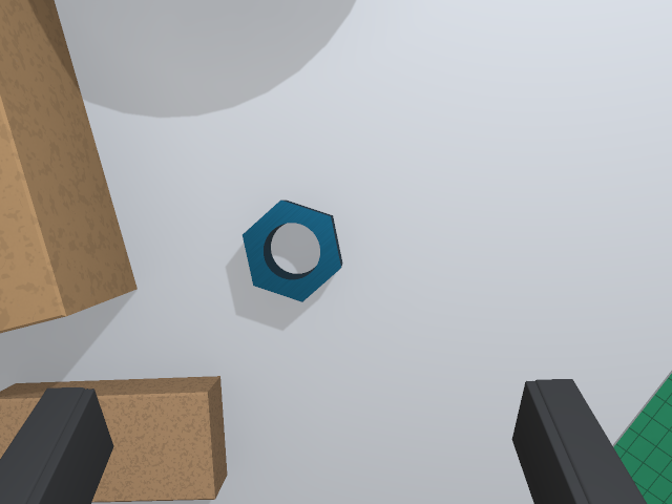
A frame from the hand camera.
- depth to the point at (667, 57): 200 mm.
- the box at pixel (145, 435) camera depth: 200 mm.
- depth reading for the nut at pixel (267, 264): 197 mm.
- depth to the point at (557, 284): 209 mm.
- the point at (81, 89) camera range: 210 mm.
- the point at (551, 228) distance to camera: 207 mm.
